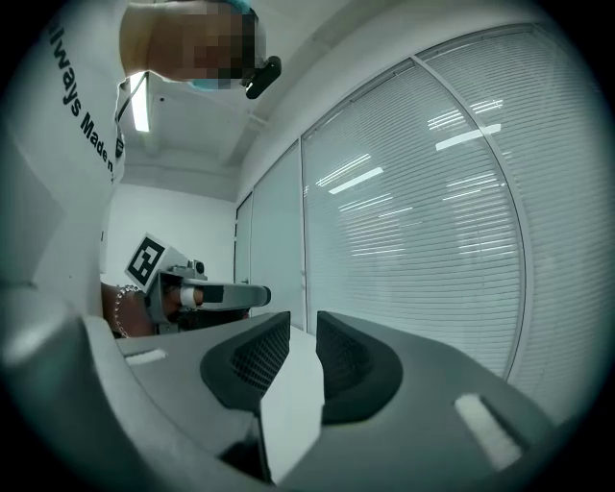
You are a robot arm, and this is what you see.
distance from camera to the surface at (303,129) = 1.44 m
the surface at (398,179) distance from viewpoint = 0.74 m
distance the surface at (287,144) to the surface at (238,129) = 1.65 m
est. distance the surface at (263,141) to the surface at (300,210) = 1.98 m
the surface at (238,129) z-depth = 2.31 m
